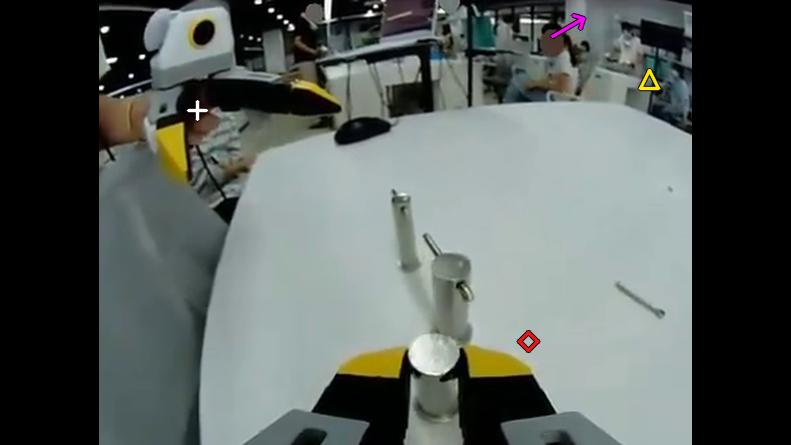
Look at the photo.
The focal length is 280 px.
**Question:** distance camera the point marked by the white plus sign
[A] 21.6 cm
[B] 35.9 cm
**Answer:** A

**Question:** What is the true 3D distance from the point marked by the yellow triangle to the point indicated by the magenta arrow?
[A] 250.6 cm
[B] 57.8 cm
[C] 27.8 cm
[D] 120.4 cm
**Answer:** A

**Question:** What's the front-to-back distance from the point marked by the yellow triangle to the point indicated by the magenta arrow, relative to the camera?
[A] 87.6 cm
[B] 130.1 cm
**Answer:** B

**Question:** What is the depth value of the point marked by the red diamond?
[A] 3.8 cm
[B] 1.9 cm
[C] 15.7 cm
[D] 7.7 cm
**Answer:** C

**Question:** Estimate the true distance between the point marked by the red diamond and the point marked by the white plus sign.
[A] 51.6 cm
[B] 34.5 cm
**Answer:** B

